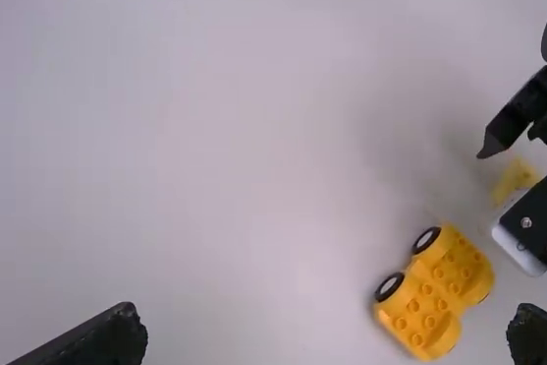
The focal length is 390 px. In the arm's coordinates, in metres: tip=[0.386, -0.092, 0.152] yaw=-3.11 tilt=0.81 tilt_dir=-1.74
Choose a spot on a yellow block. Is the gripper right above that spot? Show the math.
Yellow block: pixel (516, 182)
Where the gripper would land: (269, 322)
Gap right in the picture ≈ 0.206 m
Gap up in the picture ≈ 0.113 m
Picture right, in the arm's axes = (cos(yaw), sin(yaw)) = (cos(-3.11), sin(-3.11)) = (-1.000, -0.032)
Picture up, in the arm's axes = (-sin(yaw), cos(yaw)) = (0.032, -1.000)
Move = gap right × picture right + gap up × picture up = 0.206 × (-1.000, -0.032) + 0.113 × (0.032, -1.000) = (-0.202, -0.120) m
Target = tip + move = (0.386, -0.092) + (-0.202, -0.120) = (0.184, -0.212) m
Distance to move = √((-0.202)² + (-0.120)²) = 0.235 m
Lined up (within 0.02 m)? 0.235 ≥ 0.02, so no
